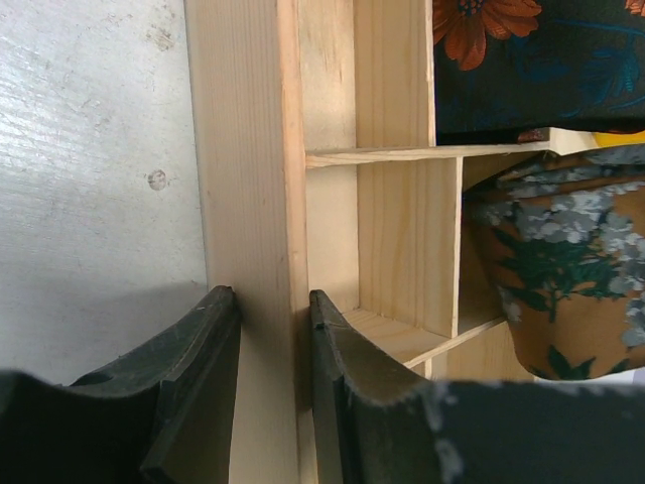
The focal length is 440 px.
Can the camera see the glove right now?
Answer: No
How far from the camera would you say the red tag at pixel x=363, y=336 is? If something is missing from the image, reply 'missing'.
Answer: missing
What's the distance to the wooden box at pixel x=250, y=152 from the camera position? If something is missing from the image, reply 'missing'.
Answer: I'd say 0.126 m.
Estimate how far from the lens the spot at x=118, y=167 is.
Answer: Approximately 0.134 m.
